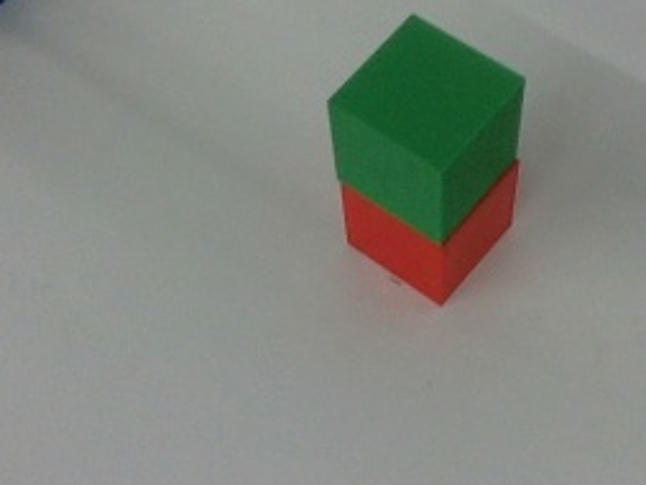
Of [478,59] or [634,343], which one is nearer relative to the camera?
[478,59]

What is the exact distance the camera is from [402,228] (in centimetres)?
43.7

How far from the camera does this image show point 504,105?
39.9 centimetres

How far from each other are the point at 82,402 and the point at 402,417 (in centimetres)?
12.4

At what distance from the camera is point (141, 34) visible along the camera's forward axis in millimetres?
537

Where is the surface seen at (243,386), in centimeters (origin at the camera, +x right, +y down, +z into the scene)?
(-3.1, 5.6, 45.1)

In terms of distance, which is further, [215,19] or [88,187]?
[215,19]

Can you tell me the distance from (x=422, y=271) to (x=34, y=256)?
16.2 centimetres

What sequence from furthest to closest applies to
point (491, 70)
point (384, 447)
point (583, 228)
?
1. point (583, 228)
2. point (384, 447)
3. point (491, 70)

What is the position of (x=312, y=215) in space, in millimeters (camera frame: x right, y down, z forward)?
(-4, -11, 487)

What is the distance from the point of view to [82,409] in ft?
1.477

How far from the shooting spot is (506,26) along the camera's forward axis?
53.1 centimetres

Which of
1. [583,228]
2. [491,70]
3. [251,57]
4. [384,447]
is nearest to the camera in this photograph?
[491,70]

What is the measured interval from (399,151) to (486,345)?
0.100m

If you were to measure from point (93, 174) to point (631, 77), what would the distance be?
24.2 centimetres

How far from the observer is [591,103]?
508mm

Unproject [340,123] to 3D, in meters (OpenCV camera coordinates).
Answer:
(0.006, -0.042, 0.409)

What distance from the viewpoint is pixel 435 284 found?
45.2 centimetres

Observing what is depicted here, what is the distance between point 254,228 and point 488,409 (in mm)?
124

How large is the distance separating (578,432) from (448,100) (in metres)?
0.137

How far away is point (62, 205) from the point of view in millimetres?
495

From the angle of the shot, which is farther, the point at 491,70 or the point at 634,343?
the point at 634,343

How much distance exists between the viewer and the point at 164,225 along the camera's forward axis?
48.8 cm
